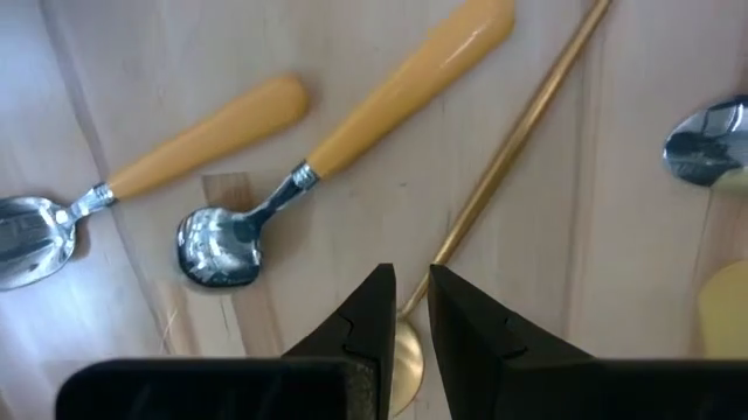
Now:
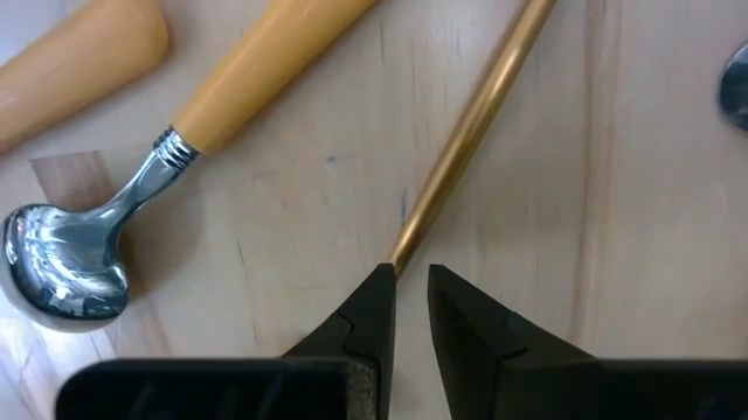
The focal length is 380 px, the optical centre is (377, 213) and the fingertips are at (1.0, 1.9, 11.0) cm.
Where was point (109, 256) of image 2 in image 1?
[252, 243]
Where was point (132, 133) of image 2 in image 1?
[273, 162]
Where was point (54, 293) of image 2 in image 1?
[196, 265]
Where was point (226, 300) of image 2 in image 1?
[320, 278]
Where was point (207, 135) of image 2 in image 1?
[326, 166]
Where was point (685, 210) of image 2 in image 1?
[642, 230]
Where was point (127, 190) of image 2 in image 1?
[270, 200]
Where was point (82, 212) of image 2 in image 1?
[237, 213]
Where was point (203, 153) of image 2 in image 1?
[322, 177]
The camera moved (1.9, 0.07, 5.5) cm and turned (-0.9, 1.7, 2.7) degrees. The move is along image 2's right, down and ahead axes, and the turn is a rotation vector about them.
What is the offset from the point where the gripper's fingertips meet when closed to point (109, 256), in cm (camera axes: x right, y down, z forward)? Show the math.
Same point in image 1: (252, 243)
Lens distortion: small
With the camera's turn undone = (252, 243) rotated by (0.9, -1.7, -2.7) degrees = (241, 243)
Parallax in x = 241 - 109 = 132 px
Pixels from centre = 241 - 377 = -136 px
Depth = (focal length · move right - pixels from centre · move ahead) / parallax = (380 · 1.9 - (-136) · 5.5) / 132 = (722 - (-748)) / 132 = 1470 / 132 = 11.1 cm
Right of the camera = (x - centre x) · depth / focal length = (109 - 377) · 11.1 / 380 = -7.8 cm
Down from the camera = (y - centre y) · depth / focal length = (256 - 213) · 11.1 / 380 = 1.3 cm
Offset = (right, down, depth) - fingertips = (-7.8, 1.3, 11.1) - (1.0, 1.9, 11.0) = (-8.8, -0.6, 0.1) cm
If I closed now, would that point be between the fingertips? no
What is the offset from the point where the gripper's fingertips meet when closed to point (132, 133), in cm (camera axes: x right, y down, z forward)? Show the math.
Same point in image 1: (273, 162)
Lens distortion: small
With the camera's turn undone = (273, 162) rotated by (0.9, -1.7, -2.7) degrees = (258, 161)
Parallax in x = 258 - 132 = 126 px
Pixels from centre = 258 - 377 = -119 px
Depth = (focal length · move right - pixels from centre · move ahead) / parallax = (380 · 1.9 - (-119) · 5.5) / 126 = (722 - (-654.5)) / 126 = 1376.5 / 126 = 10.9 cm
Right of the camera = (x - centre x) · depth / focal length = (132 - 377) · 10.9 / 380 = -7.0 cm
Down from the camera = (y - centre y) · depth / focal length = (133 - 213) · 10.9 / 380 = -2.3 cm
Offset = (right, down, depth) - fingertips = (-7.0, -2.3, 10.9) - (1.0, 1.9, 11.0) = (-8.0, -4.2, -0.1) cm
If I closed now, would that point be between the fingertips? no
